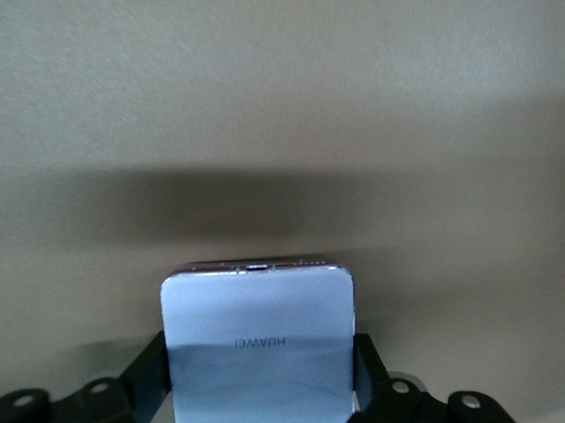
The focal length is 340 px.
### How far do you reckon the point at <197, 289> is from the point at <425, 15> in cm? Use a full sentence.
The estimated distance from the point at <425, 15> to the point at <197, 289> is 14.6 centimetres.

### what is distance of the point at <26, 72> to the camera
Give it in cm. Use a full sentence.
Relative to the camera, the point at <26, 72> sits at a depth of 11.1 centimetres.

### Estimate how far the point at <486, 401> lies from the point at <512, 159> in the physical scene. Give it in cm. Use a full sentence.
The distance from the point at <512, 159> to the point at <486, 401> is 12.9 centimetres.

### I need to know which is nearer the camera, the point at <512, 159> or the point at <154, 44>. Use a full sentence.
Weighing the point at <512, 159> against the point at <154, 44> for camera distance, the nearer is the point at <154, 44>.

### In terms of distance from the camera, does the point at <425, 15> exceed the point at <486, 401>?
Yep

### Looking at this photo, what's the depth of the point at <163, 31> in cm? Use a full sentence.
Relative to the camera, the point at <163, 31> sits at a depth of 11.8 centimetres.

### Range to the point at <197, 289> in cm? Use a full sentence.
The point at <197, 289> appears at a camera distance of 12.6 centimetres.

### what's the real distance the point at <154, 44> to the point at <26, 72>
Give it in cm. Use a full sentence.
From the point at <154, 44> to the point at <26, 72> it is 4.2 centimetres.

